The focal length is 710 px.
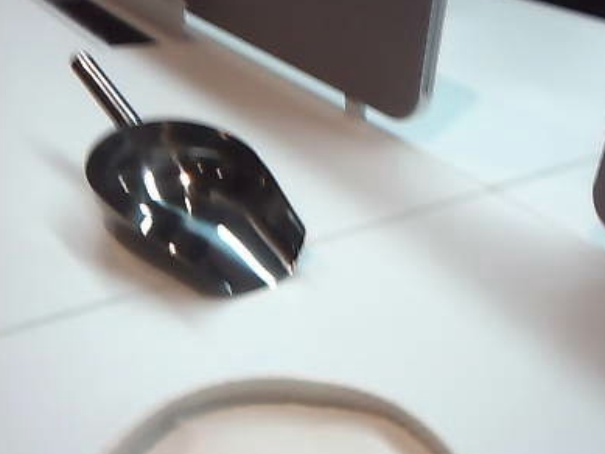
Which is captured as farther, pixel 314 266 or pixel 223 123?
pixel 223 123

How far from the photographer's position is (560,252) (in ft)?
1.693

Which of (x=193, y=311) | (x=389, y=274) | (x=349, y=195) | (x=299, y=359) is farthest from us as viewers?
(x=349, y=195)

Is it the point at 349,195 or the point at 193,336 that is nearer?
the point at 193,336

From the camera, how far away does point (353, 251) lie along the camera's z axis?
0.503 metres

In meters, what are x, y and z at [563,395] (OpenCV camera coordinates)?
(0.144, 0.093, 0.379)

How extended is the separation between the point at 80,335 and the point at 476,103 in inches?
21.80

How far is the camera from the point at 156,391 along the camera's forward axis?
1.212ft

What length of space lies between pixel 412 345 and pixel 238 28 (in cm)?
56.3

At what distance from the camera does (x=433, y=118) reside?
75.0cm

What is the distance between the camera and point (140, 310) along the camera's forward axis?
430 mm

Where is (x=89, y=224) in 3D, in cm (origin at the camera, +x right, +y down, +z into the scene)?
(-14.9, -0.1, 51.3)

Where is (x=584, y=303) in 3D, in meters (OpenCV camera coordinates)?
(0.187, 0.051, 0.457)

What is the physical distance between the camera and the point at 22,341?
1.313ft

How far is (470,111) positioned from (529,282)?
0.346 metres

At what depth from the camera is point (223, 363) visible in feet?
1.284

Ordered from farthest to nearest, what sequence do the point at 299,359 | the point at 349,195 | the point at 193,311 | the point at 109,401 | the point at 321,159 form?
the point at 321,159
the point at 349,195
the point at 193,311
the point at 299,359
the point at 109,401

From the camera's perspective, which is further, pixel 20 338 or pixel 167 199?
pixel 167 199

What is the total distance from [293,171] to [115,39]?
1.385 feet

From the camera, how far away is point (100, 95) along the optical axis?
55.2cm

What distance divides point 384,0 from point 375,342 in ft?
1.181

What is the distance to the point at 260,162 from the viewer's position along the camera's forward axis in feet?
1.710

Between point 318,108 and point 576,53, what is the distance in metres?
0.496
